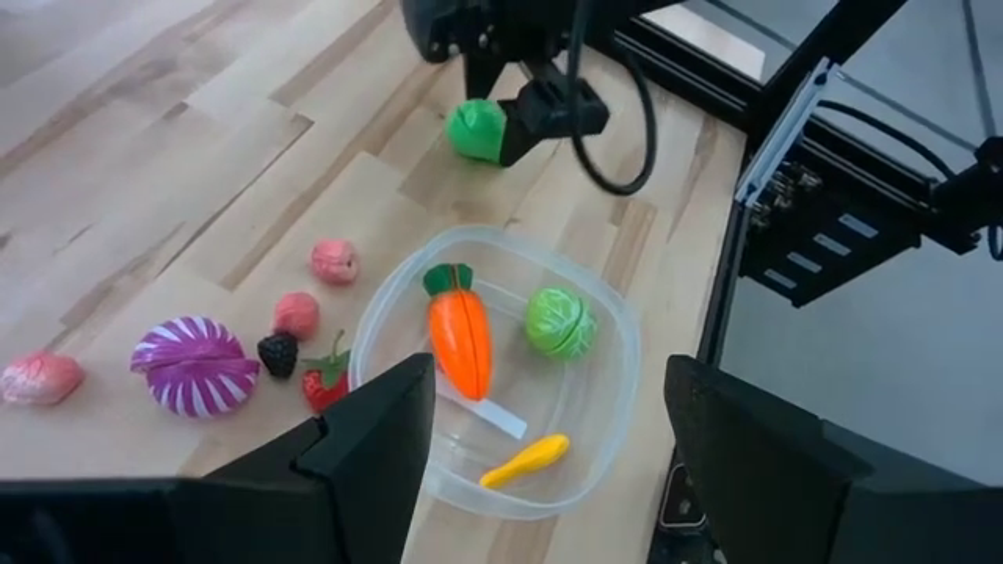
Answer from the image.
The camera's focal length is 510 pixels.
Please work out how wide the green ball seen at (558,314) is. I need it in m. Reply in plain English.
Something like 0.047 m.
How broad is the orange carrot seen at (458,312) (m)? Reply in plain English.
My estimate is 0.036 m.
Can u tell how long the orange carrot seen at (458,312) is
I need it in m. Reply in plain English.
Around 0.086 m long.
